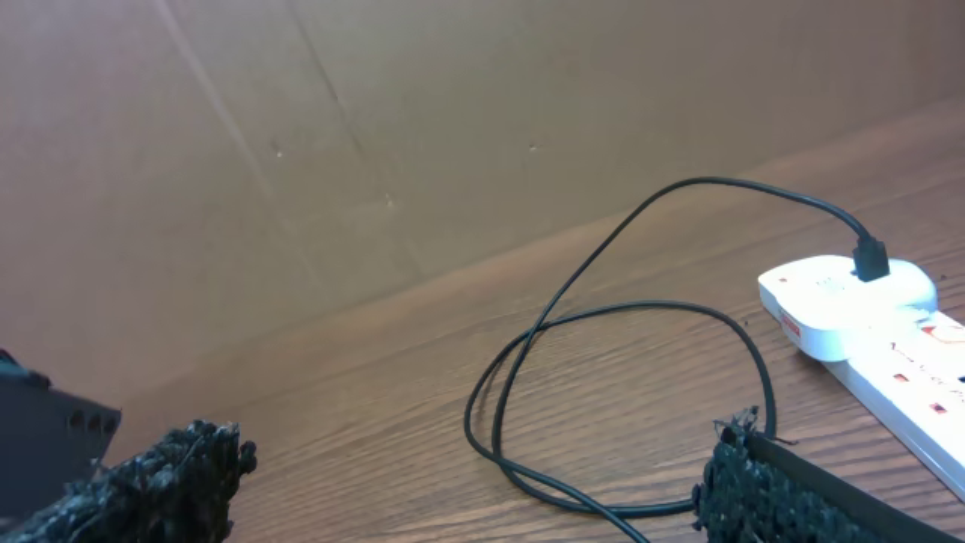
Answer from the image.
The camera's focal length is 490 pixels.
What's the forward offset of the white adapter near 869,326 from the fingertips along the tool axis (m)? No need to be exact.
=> Looks like 0.15 m.
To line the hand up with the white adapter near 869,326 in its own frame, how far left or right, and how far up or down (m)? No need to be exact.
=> It's 0.21 m right and 0.06 m down in the gripper's frame.
